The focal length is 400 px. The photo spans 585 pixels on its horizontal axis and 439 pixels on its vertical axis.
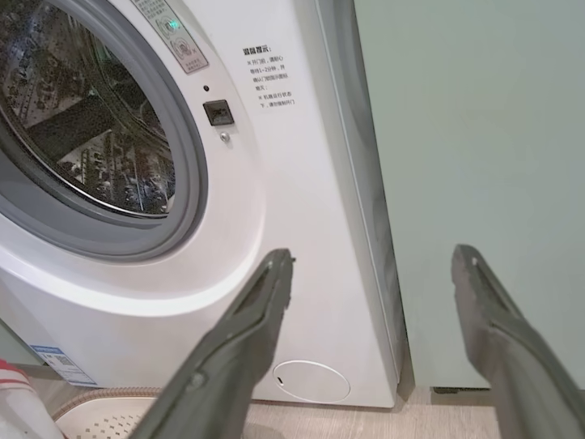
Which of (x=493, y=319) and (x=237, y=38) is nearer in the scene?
(x=493, y=319)

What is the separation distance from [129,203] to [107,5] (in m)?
0.342

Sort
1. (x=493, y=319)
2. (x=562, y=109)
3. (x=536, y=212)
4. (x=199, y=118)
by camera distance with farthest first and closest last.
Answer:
(x=199, y=118) > (x=536, y=212) > (x=562, y=109) > (x=493, y=319)

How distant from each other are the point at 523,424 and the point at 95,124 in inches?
30.93

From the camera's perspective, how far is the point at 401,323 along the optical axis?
0.525 meters

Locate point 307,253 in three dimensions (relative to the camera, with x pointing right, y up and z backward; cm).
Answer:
(1.6, -3.6, -41.6)

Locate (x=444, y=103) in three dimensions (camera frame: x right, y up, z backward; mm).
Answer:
(117, 89, -285)

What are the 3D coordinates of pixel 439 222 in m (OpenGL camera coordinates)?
(0.138, -0.004, -0.354)

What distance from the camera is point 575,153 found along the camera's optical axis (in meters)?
0.277

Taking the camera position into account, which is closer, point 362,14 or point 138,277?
point 362,14

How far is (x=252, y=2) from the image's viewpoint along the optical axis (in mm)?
277

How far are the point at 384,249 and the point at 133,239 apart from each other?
30.6cm

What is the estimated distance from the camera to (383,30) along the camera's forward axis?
0.875ft

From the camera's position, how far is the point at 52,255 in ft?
1.901

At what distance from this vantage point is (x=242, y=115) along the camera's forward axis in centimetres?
35.4

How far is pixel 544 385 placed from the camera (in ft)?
0.207

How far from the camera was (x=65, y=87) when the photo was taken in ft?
2.299

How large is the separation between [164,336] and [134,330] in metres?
0.044

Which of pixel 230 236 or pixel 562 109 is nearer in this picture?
pixel 562 109

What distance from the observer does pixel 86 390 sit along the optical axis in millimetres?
835

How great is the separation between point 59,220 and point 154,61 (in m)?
0.300

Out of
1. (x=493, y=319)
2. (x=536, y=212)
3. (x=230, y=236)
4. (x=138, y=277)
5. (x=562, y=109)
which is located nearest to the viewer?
(x=493, y=319)

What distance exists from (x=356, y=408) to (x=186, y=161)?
17.90 inches
